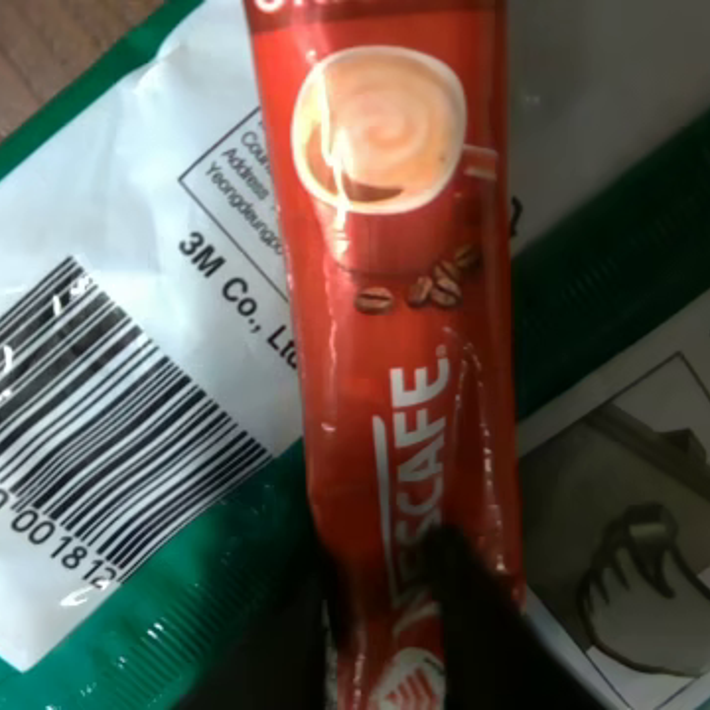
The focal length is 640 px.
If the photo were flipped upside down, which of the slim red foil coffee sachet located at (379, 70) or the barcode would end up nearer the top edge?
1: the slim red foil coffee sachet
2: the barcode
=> 2
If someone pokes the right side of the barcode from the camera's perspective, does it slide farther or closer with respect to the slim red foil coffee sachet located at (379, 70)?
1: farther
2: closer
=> 1
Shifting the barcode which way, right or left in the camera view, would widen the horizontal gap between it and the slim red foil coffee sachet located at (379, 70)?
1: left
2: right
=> 1
